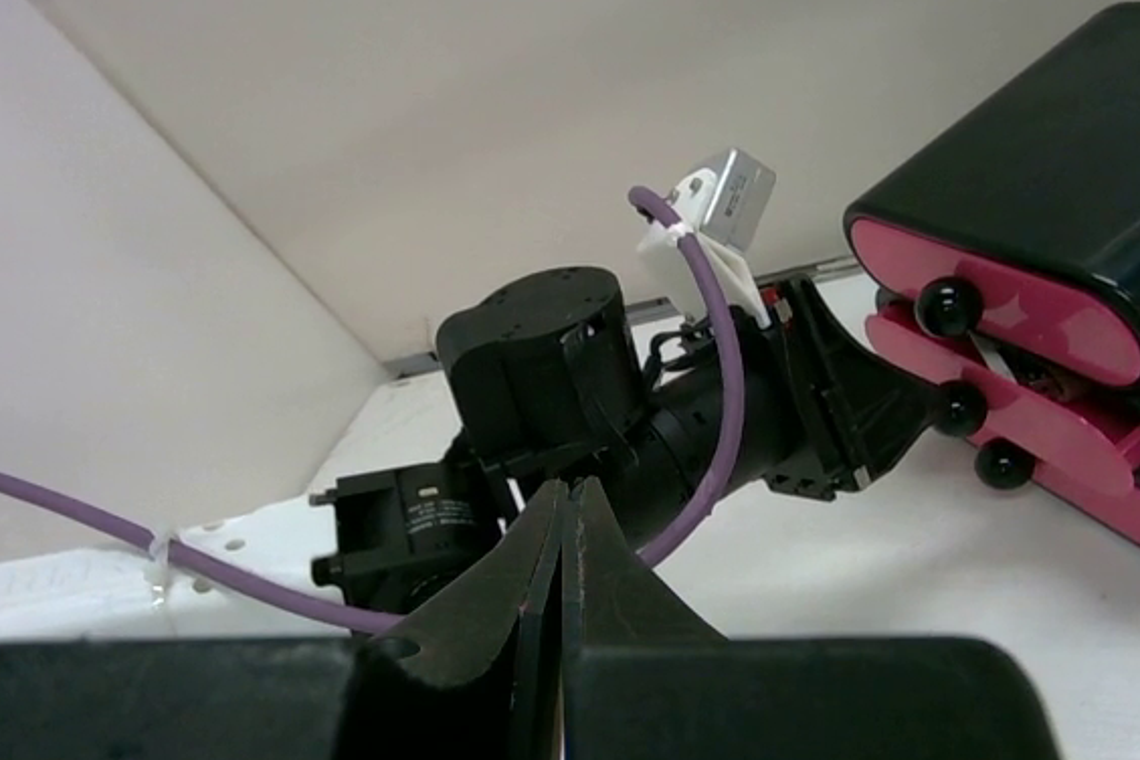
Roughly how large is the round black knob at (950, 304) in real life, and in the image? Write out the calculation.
True size ≈ 2.7 cm
Opposite edges: (950, 277), (950, 336)
Size in the image = 336 - 277 = 59 px
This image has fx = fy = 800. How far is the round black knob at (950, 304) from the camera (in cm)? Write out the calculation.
Distance from the camera = focal length · true size / size in the image = 800 · 2.7 / 59 = 36.6 cm
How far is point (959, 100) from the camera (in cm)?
62.0
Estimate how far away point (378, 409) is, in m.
1.02
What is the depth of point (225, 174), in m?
0.91
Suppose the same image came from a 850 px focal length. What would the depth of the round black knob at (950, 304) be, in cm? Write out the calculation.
Distance from the camera = focal length · true size / size in the image = 850 · 2.7 / 59 = 38.9 cm
